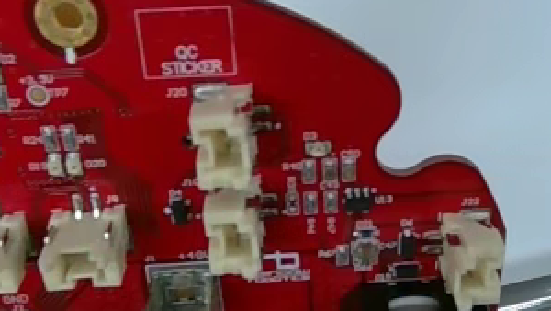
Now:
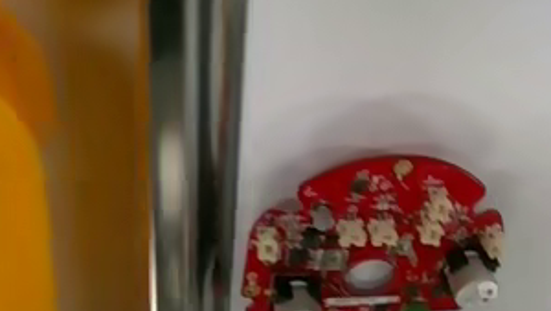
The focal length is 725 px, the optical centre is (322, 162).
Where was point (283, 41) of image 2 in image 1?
out of view
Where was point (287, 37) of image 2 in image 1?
out of view
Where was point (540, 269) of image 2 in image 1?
out of view
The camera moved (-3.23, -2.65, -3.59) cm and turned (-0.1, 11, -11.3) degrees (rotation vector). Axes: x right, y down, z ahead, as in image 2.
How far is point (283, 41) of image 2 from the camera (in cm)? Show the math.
Match in image 1: out of view, so can't triangulate
Estimated depth ≈ 21.9 cm
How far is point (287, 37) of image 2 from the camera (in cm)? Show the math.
Match in image 1: out of view, so can't triangulate
Estimated depth ≈ 21.9 cm
